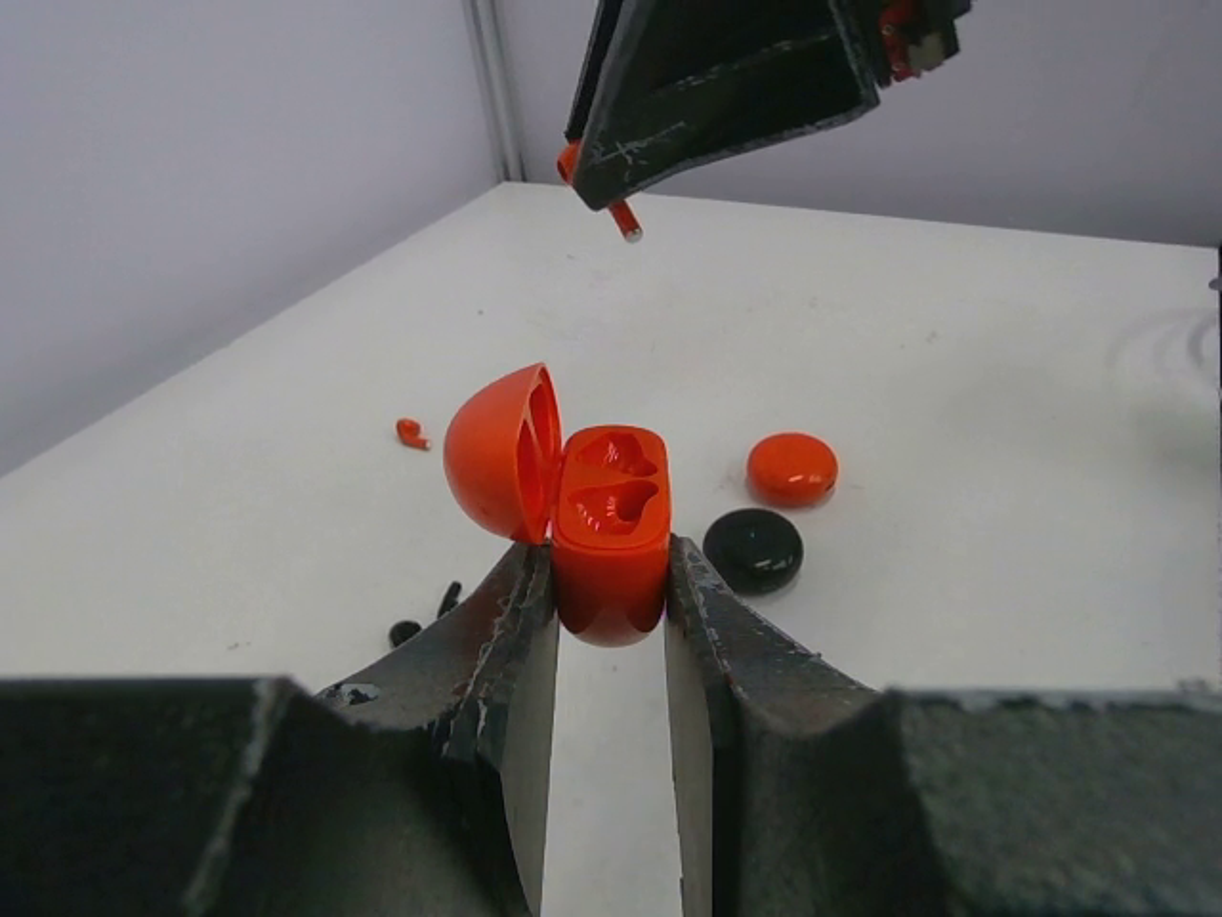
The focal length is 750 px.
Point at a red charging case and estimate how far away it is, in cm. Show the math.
Position in the image: (600, 488)
Endpoints: (487, 388), (664, 592)
Apparent span = √((664 − 487)² + (592 − 388)²) = 270 px
Physical span ≈ 4.8 cm
Distance from the camera = focal length × physical span / apparent span = 750 × 4.8 / 270 = 13.3 cm
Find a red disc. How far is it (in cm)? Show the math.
Position in the image: (791, 467)
Endpoints: (747, 469), (837, 469)
Apparent span = 837 − 747 = 90 px
Physical span ≈ 4.8 cm
Distance from the camera = focal length × physical span / apparent span = 750 × 4.8 / 90 = 40.0 cm
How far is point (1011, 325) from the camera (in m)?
0.52
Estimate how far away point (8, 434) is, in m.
0.54
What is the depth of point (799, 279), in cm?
61.3
